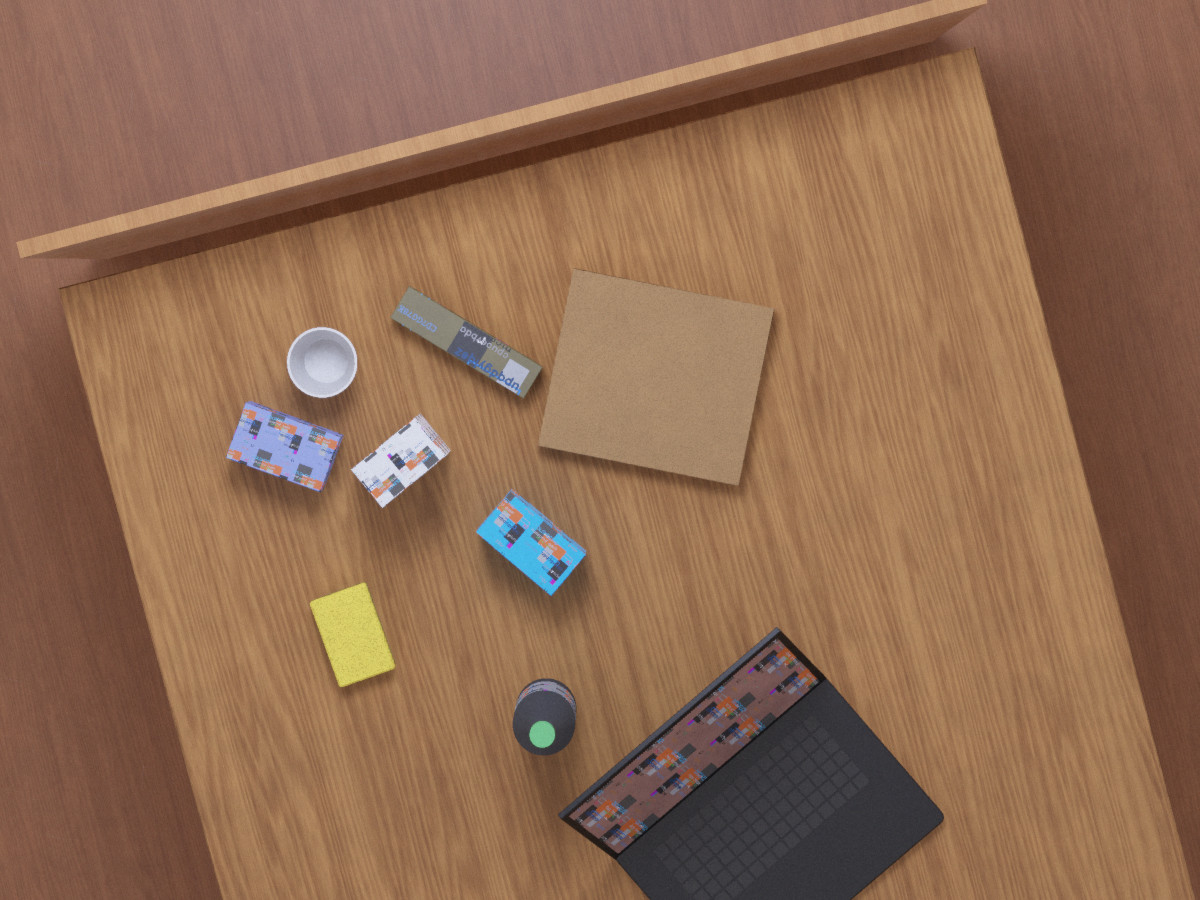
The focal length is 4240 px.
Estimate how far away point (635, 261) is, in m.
5.296
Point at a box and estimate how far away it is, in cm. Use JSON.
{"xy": [656, 377], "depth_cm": 527.1}
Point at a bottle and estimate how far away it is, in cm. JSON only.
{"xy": [544, 717], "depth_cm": 507.0}
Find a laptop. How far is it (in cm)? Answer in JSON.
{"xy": [758, 792], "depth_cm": 531.2}
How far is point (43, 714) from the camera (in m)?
6.021
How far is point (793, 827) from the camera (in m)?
5.314
